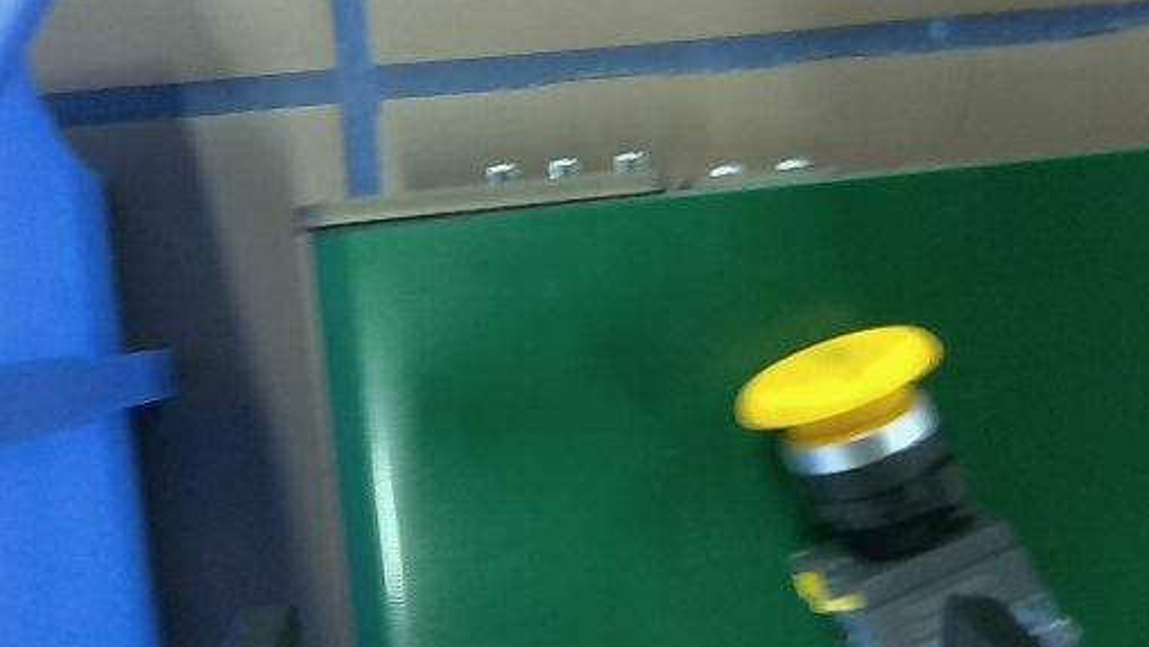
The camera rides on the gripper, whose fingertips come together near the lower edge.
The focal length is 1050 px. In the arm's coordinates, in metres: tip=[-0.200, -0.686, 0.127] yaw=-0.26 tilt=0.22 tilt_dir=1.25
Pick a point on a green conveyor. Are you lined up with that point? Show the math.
Green conveyor: at (573, 535)
Going straight down, the gripper lands at: (590, 555)
Error right in the image ≈ -0.003 m
Error up in the image ≈ 0.004 m
Image right, in the arm's axes = (cos(yaw), sin(yaw)) = (cos(-0.26), sin(-0.26)) = (0.966, -0.257)
Image up, in the arm's axes = (-sin(yaw), cos(yaw)) = (0.257, 0.966)
Move = error right · image right + error up · image up = -0.003 · (0.966, -0.257) + 0.004 · (0.257, 0.966) = (-0.002, 0.005) m
Goal = tip + move = (-0.200, -0.686) + (-0.002, 0.005) = (-0.202, -0.681) m
Distance to move = √((-0.002)² + 0.005²) = 0.005 m
Lined up (within 0.02 m)? 0.005 < 0.02, so yes
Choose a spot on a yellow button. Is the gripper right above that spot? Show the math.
Yellow button: at (833, 392)
Going straight down, the gripper lands at: (590, 555)
Error right in the image ≈ 0.050 m
Error up in the image ≈ 0.033 m
Image right, in the arm's axes = (cos(yaw), sin(yaw)) = (cos(-0.26), sin(-0.26)) = (0.966, -0.257)
Image up, in the arm's axes = (-sin(yaw), cos(yaw)) = (0.257, 0.966)
Move = error right · image right + error up · image up = 0.050 · (0.966, -0.257) + 0.033 · (0.257, 0.966) = (0.057, 0.019) m
Goal = tip + move = (-0.200, -0.686) + (0.057, 0.019) = (-0.143, -0.667) m
Distance to move = √(0.057² + 0.019²) = 0.060 m
Lined up (within 0.02 m)? 0.060 ≥ 0.02, so no
